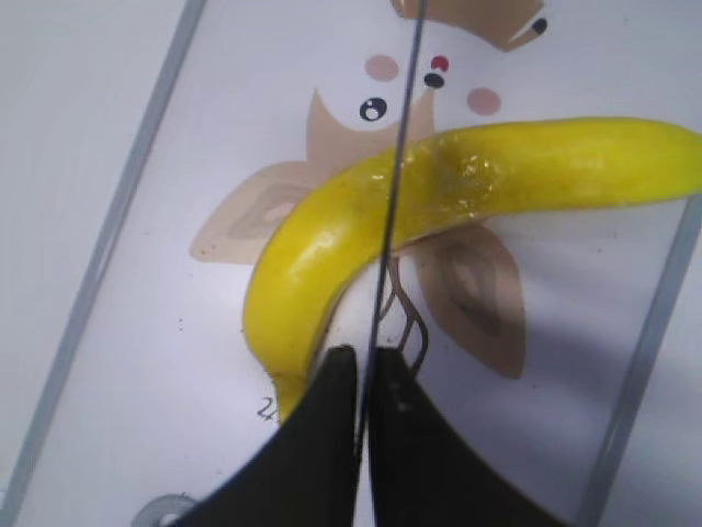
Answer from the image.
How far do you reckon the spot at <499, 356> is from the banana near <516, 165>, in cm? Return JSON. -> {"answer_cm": 7.7}
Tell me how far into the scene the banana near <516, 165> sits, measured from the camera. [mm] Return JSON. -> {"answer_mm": 180}
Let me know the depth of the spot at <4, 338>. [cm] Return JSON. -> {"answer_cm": 23.7}
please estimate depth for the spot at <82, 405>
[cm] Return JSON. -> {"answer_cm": 23.1}
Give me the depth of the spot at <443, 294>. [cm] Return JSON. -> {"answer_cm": 21.3}
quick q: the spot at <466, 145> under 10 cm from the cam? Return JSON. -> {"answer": false}
